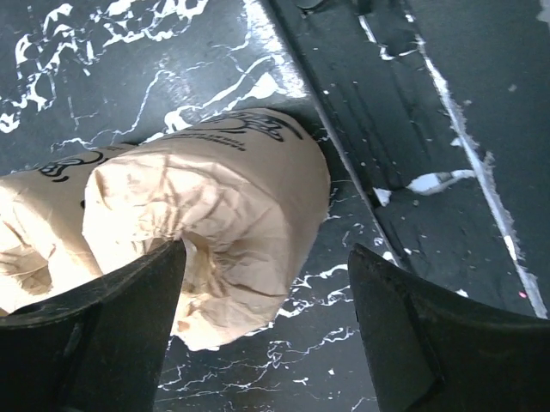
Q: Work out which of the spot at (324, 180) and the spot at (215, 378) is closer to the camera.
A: The spot at (324, 180)
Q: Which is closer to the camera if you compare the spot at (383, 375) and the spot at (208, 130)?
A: The spot at (383, 375)
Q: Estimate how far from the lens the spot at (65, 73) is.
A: 27.2 centimeters
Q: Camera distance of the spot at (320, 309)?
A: 28.4 centimeters
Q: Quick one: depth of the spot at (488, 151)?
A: 20.2 centimeters
